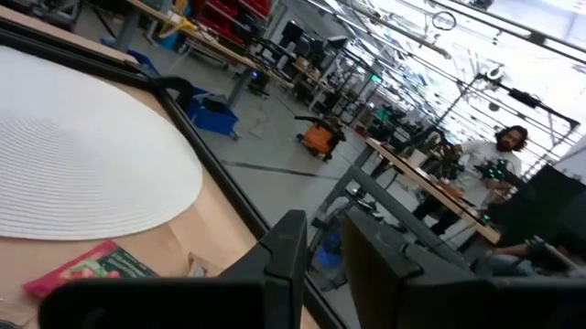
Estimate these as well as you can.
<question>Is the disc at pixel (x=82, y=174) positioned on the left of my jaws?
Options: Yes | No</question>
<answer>Yes</answer>
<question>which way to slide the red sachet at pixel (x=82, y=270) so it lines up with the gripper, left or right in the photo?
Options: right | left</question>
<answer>right</answer>
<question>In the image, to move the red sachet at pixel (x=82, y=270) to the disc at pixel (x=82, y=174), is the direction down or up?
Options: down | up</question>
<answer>up</answer>
